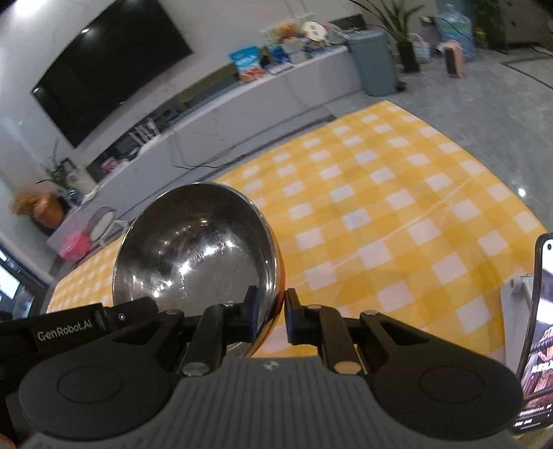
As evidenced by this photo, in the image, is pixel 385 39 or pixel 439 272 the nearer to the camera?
pixel 439 272

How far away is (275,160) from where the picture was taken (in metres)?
0.484

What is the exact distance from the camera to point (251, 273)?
15.7cm

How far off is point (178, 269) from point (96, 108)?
77.23 inches

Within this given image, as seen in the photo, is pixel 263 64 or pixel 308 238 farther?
pixel 263 64

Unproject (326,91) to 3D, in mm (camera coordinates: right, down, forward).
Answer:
(350, -921, 1463)

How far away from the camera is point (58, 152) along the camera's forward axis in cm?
161.6

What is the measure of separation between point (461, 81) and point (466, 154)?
1452 mm

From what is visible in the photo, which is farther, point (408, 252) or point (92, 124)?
point (92, 124)

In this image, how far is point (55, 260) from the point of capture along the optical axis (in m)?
2.126

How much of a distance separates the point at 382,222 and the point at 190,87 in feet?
5.846

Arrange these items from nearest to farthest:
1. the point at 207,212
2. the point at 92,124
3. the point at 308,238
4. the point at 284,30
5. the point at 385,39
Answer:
the point at 207,212 → the point at 308,238 → the point at 385,39 → the point at 284,30 → the point at 92,124

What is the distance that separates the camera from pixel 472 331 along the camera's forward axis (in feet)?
0.546

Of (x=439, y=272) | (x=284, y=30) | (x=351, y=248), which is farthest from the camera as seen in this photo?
(x=284, y=30)

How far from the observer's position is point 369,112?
458mm

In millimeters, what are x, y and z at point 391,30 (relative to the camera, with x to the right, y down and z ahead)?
(832, -1418, 1238)

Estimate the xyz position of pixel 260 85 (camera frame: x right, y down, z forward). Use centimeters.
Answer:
(-7.0, -90.8, 140.4)

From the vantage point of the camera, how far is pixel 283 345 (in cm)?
24.9

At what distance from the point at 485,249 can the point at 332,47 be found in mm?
1701

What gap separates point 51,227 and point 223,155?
6.412 ft

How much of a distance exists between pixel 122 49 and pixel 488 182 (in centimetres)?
193.8

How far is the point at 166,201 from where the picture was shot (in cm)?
16.4

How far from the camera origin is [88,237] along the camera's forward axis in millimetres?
1931
